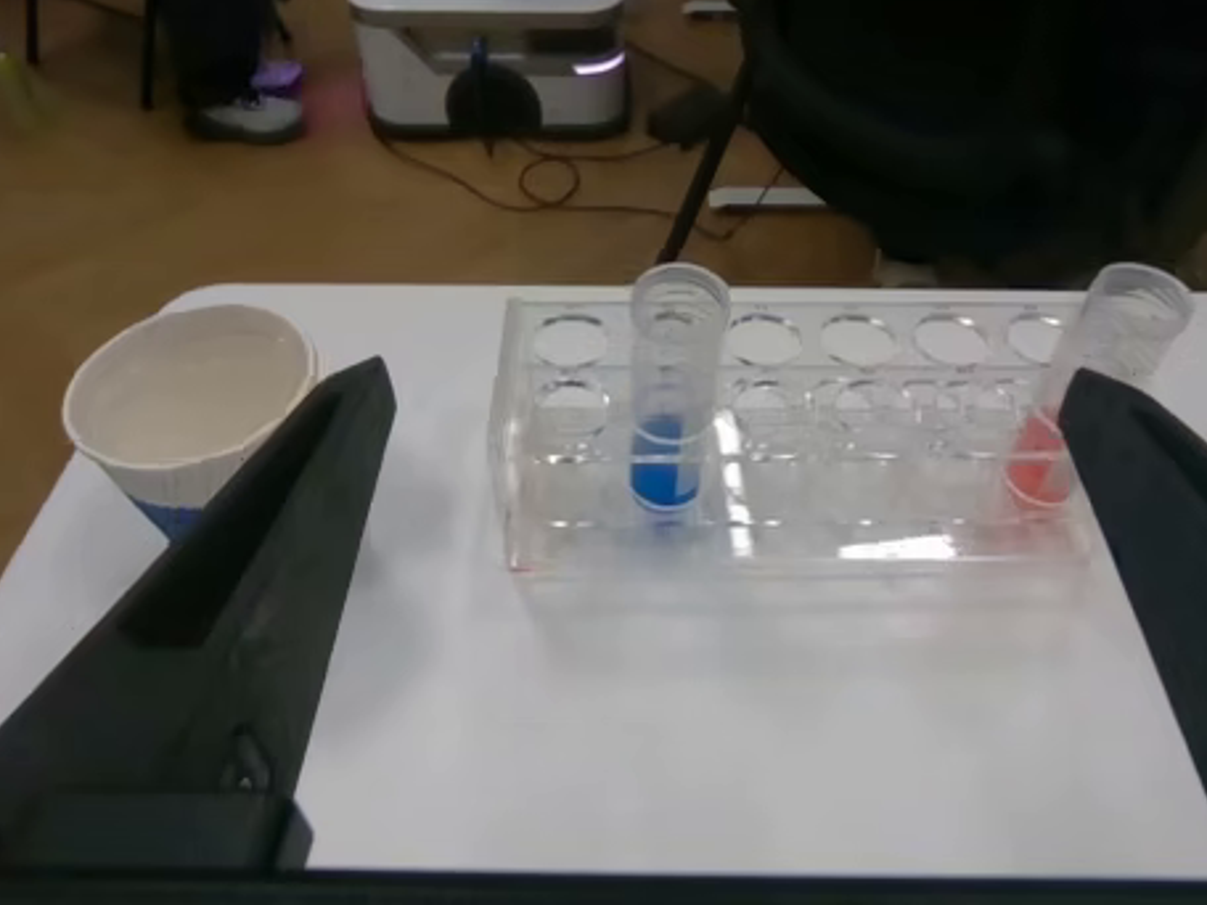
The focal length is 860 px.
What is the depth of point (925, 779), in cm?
28.6
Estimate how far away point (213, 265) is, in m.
1.588
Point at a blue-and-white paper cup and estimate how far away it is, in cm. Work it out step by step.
Location: (189, 416)
Endpoints: (106, 476), (260, 308)
Apparent size = sqrt((260 - 106)^2 + (476 - 308)^2) = 228 px
True size: about 7.8 cm
Distance from the camera = focal length * true size / apparent size = 860 * 7.8 / 228 = 29.4 cm
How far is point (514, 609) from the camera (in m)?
0.324
